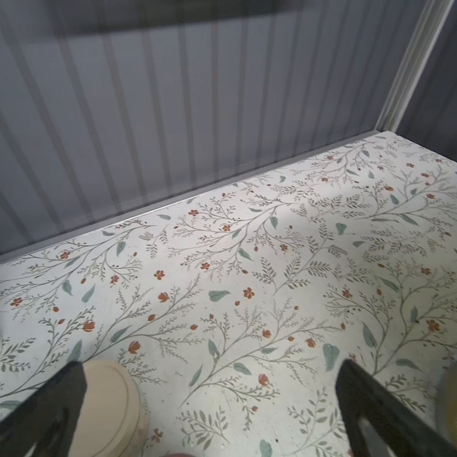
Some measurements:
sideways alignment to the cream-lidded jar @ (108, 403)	Left 9 cm.
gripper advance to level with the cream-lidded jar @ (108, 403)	7 cm.
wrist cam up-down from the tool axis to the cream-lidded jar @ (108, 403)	Down 14 cm.
